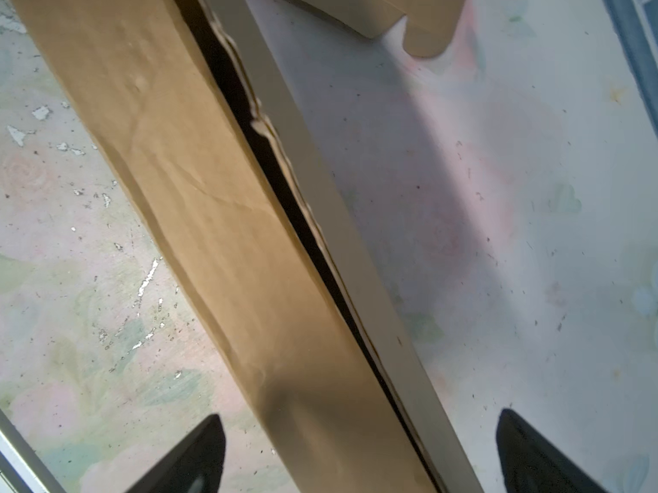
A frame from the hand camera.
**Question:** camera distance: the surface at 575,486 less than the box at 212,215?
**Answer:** yes

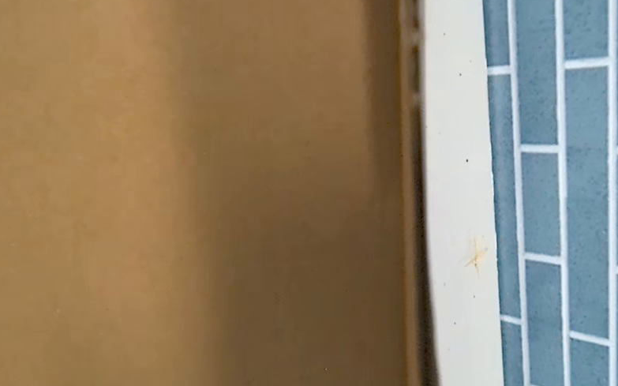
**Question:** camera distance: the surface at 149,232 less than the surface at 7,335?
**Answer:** yes

